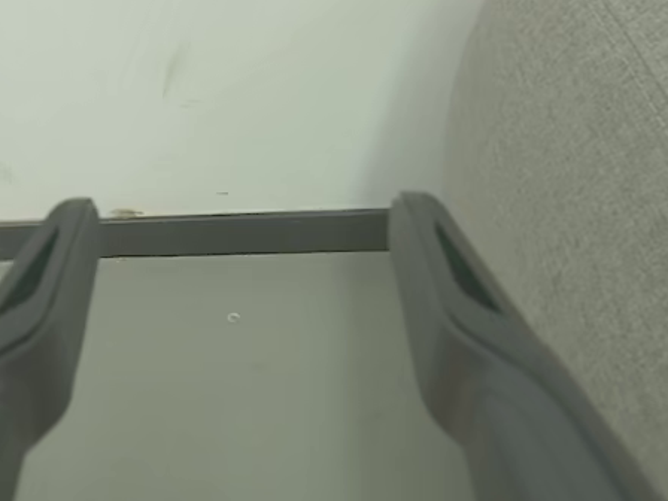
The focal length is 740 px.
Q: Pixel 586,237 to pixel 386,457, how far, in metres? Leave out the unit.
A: 0.317
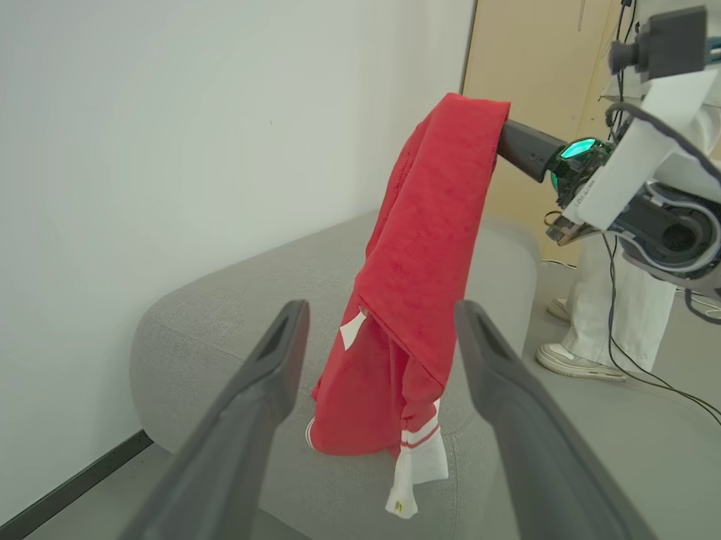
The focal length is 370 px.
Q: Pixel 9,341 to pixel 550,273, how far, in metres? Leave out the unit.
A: 1.833
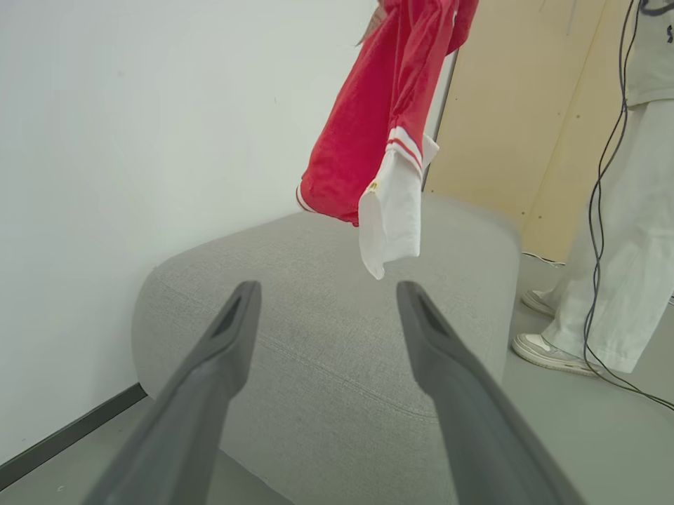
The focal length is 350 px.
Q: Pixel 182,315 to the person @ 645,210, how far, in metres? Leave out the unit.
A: 1.041
